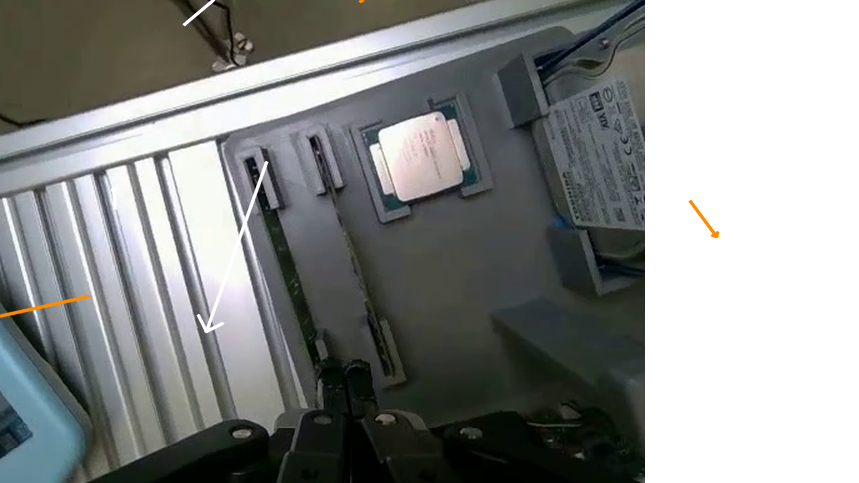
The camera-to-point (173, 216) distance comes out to 29.8 cm.
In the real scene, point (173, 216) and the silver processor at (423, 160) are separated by 15.2 cm, point to point.
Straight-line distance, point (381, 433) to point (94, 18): 131.0 cm.
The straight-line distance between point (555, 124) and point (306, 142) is 12.3 cm.
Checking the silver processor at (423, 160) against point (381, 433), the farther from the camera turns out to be the silver processor at (423, 160).
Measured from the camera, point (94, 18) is 113.8 cm away.
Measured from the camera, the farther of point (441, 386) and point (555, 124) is point (441, 386).
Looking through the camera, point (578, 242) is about 24.8 cm away.
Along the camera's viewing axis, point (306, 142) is 25.8 cm out.
